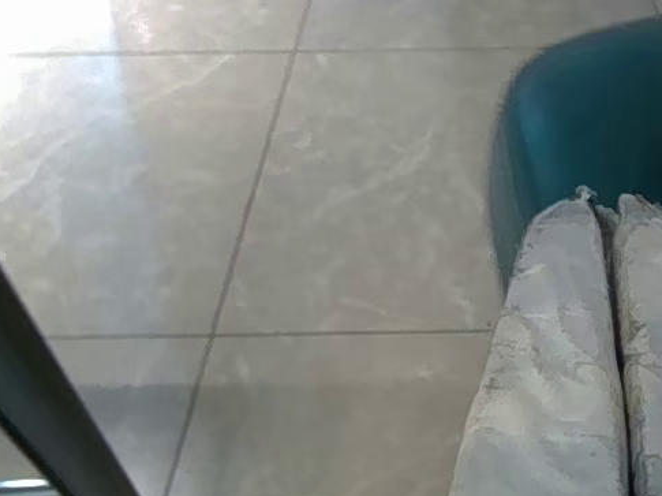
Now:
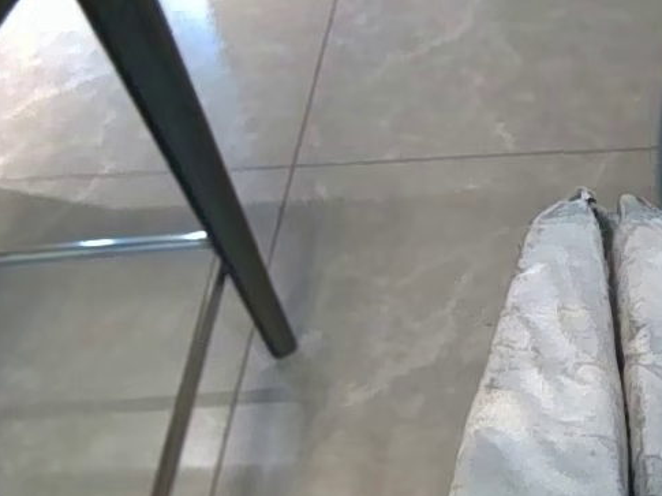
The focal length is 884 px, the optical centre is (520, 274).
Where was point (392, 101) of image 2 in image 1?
[333, 252]
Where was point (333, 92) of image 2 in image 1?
[265, 235]
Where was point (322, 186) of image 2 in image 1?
[245, 364]
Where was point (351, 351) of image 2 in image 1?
out of view
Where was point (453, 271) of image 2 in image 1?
[397, 492]
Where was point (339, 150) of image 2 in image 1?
[267, 316]
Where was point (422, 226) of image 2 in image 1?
[362, 425]
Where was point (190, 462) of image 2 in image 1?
out of view
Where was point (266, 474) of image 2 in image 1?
out of view
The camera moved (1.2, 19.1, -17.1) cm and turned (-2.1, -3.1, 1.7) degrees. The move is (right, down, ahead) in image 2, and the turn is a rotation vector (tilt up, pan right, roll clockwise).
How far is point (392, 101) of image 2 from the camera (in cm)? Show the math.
Match in image 1: (333, 252)
Lens distortion: small
Corrected for the turn = (333, 252) rotated by (2.1, 3.1, -1.7) degrees = (381, 225)
Disparity in y = 225 - 101 = 124 px
Pixels from centre = 225 - 274 = -49 px
Depth = (focal length × move down - pixels from centre × move ahead) / disparity = (884 × 19.1 - (-49) × (-17.1)) / 124 = (16884.4 - 837.9) / 124 = 16046.5 / 124 = 129.4 cm
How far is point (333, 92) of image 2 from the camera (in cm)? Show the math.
Match in image 1: (265, 235)
Lens distortion: small
Corrected for the turn = (265, 235) rotated by (2.1, 3.1, -1.7) degrees = (314, 210)
Disparity in y = 210 - 92 = 118 px
Pixels from centre = 210 - 274 = -64 px
Depth = (focal length × move down - pixels from centre × move ahead) / disparity = (884 × 19.1 - (-64) × (-17.1)) / 118 = (16884.4 - 1094.4) / 118 = 15790 / 118 = 133.8 cm
